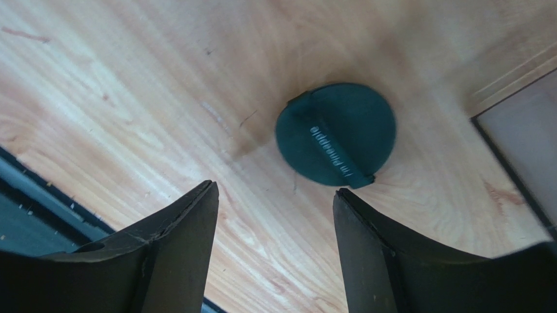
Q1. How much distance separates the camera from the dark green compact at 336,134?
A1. 5.2 inches

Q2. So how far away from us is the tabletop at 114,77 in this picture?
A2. 5.6 inches

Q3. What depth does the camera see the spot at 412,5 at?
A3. 4.3 inches

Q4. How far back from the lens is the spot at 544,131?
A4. 5.1 inches

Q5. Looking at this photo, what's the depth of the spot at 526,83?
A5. 4.7 inches

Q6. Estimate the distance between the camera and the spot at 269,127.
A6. 5.7 inches

